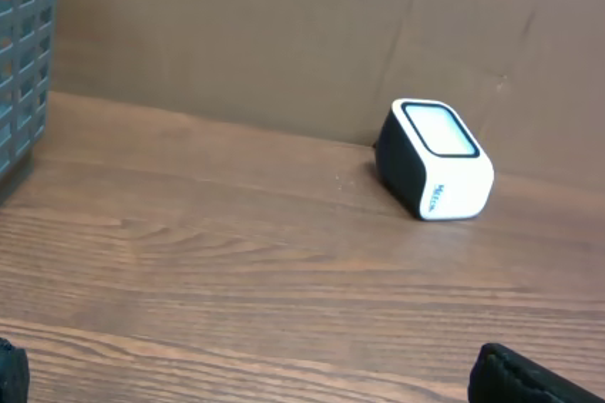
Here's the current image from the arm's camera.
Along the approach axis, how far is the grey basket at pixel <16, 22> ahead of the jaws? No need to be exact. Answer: 26cm
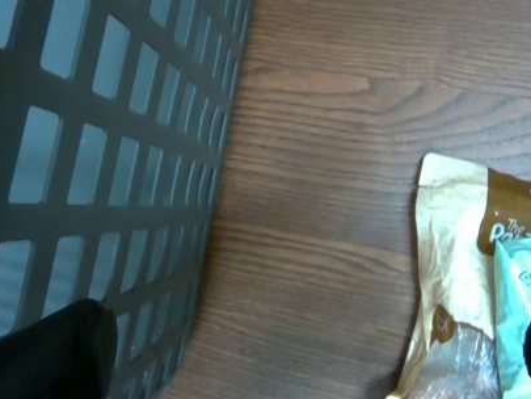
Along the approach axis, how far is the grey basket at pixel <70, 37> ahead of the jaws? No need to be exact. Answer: 5cm
